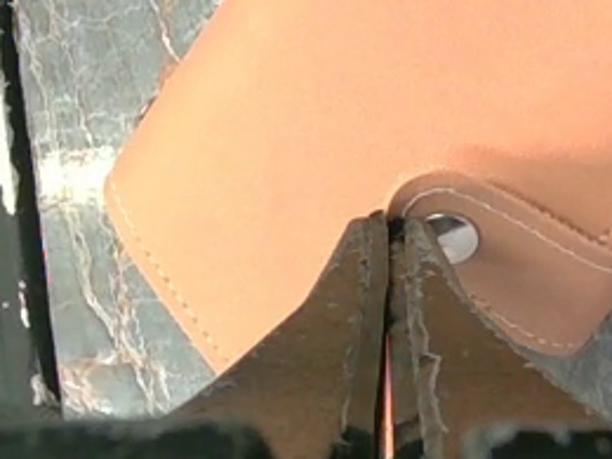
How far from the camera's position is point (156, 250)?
0.187 metres

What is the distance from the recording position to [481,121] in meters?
0.150

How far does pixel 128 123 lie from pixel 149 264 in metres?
0.040

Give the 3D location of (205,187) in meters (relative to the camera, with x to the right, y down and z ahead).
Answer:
(-0.017, -0.008, 0.179)

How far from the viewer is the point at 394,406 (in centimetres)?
8.7

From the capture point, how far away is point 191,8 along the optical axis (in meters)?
0.201

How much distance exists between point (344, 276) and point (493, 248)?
39 mm

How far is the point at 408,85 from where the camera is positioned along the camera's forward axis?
0.509 ft

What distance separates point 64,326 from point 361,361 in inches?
6.23

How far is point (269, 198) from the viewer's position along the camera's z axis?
172mm

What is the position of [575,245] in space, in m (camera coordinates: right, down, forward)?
(0.039, 0.002, 0.143)

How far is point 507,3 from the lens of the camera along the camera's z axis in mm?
145

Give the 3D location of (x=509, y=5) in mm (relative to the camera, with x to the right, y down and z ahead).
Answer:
(30, -33, 145)

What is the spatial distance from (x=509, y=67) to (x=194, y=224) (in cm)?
6.5

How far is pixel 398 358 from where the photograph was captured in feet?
0.312

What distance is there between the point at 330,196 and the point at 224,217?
22mm

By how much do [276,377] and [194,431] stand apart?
5.4 centimetres

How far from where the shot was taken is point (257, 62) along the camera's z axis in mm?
170
